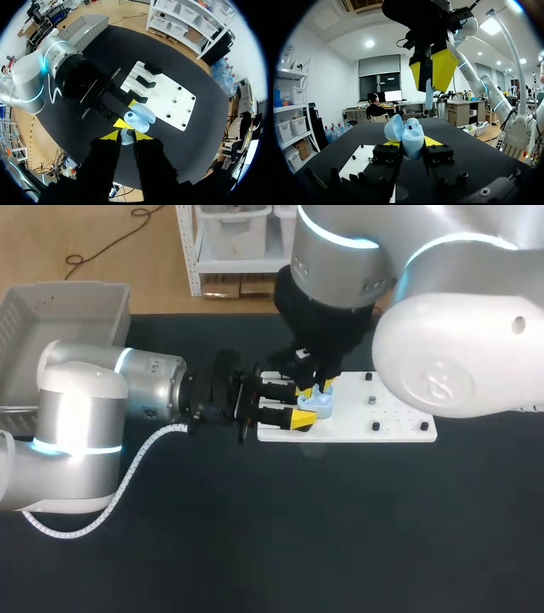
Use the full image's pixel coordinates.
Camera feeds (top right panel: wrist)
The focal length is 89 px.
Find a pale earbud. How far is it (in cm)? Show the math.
Location: (429, 94)
Edge pixels: (429, 110), (430, 78)
Size in pixels = sqrt((430 - 429)**2 + (110 - 78)**2) = 32 px
Real size ~ 3.1 cm
Distance from the camera = focal length * real size / size in pixels = 89 * 3.1 / 32 = 8.6 cm
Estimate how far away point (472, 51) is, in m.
2.163
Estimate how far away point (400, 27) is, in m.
1.405
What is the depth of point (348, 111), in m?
2.011
